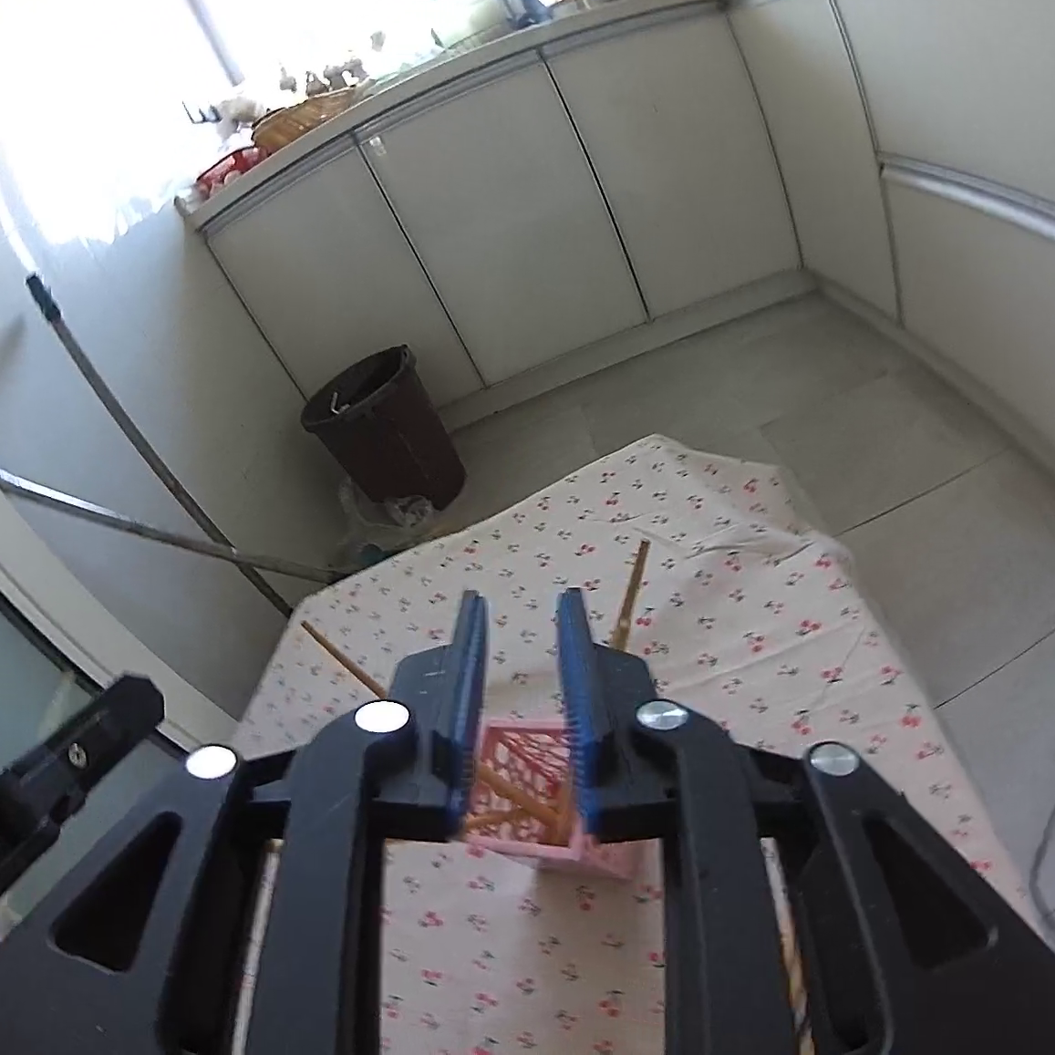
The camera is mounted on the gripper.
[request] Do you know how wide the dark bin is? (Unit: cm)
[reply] I'd say 21.2 cm.
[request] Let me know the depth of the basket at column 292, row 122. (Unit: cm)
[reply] Somewhere near 98.0 cm.
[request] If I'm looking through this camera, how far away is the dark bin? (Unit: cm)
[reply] The camera is 98.4 cm from the dark bin.
